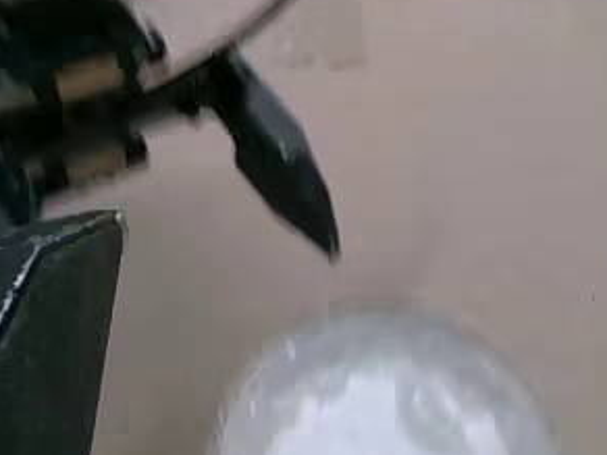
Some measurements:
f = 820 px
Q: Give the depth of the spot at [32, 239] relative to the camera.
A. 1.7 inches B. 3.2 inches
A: B. 3.2 inches
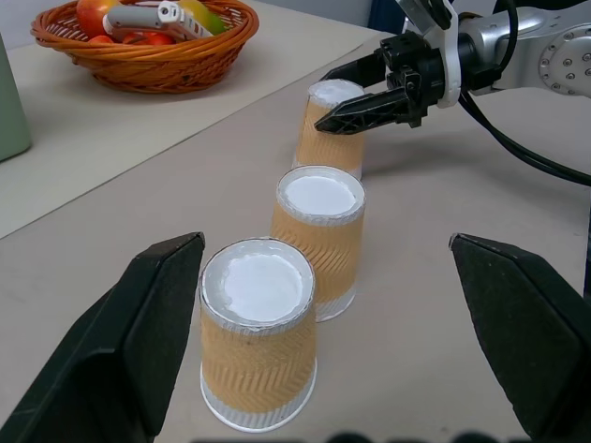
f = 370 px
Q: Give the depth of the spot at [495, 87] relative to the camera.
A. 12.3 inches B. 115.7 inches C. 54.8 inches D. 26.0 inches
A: A. 12.3 inches
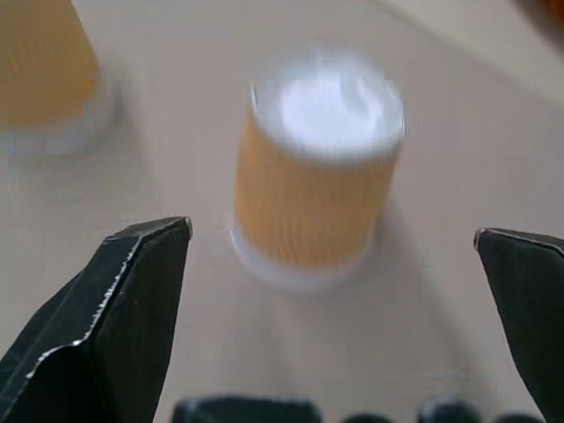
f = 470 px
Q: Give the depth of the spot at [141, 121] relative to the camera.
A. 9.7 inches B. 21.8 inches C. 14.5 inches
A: A. 9.7 inches
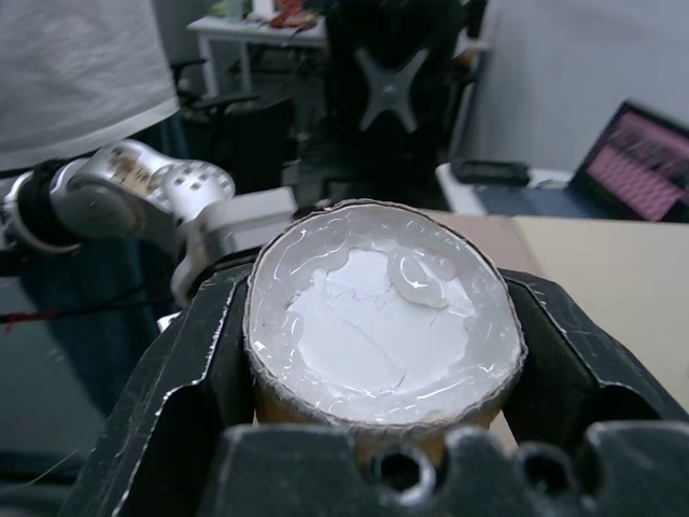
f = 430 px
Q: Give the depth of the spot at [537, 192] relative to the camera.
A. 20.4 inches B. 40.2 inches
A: B. 40.2 inches
